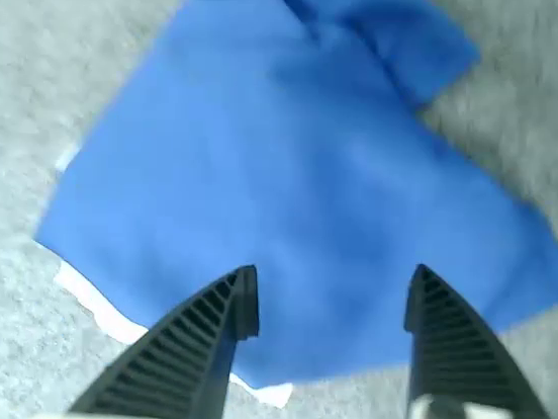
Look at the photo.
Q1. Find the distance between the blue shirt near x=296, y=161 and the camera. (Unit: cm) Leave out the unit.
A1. 23.5

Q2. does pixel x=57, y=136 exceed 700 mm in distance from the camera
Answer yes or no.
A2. no

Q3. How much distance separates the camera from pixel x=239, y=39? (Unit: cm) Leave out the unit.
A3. 24.0

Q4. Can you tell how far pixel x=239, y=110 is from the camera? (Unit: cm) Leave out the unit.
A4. 23.7

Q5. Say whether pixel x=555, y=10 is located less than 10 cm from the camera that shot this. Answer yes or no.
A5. no

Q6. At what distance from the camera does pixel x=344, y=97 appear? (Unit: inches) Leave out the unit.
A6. 9.1

